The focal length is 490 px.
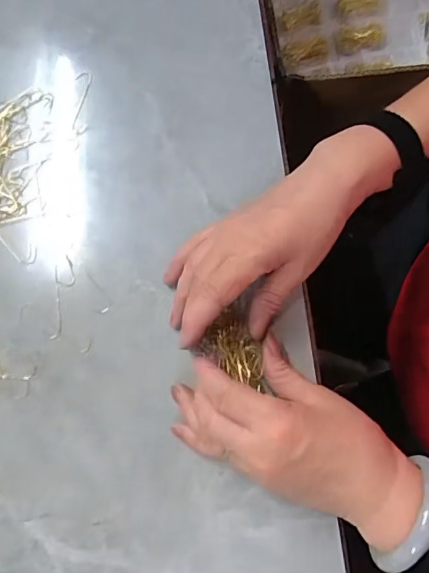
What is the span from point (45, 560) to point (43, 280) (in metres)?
0.187

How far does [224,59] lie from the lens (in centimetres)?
41.8

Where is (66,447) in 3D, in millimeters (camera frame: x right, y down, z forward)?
(-99, 108, 363)

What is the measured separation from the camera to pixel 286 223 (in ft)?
1.005

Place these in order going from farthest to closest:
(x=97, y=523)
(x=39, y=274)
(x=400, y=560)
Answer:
(x=39, y=274) → (x=97, y=523) → (x=400, y=560)

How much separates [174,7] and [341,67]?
1.397 ft

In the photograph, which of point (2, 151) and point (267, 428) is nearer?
point (267, 428)

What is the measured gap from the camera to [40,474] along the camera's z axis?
1.190 feet

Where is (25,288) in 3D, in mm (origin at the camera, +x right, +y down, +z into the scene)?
(-143, -1, 394)

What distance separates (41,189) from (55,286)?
86 mm

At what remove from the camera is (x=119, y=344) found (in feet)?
1.219

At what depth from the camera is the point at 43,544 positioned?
0.353m

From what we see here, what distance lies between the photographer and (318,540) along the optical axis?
1.062 ft

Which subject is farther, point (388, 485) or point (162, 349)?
point (162, 349)

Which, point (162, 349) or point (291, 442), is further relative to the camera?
point (162, 349)

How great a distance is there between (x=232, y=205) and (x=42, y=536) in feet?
0.856

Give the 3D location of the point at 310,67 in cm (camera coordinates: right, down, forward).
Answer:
(15.9, -36.4, 76.0)

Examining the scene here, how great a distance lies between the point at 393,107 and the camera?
1.106 ft

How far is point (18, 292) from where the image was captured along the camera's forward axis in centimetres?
39.4

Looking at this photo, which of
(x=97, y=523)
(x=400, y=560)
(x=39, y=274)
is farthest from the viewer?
(x=39, y=274)

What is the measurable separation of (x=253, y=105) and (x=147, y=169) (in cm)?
10.7

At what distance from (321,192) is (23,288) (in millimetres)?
239

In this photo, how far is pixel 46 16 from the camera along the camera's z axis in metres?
0.462
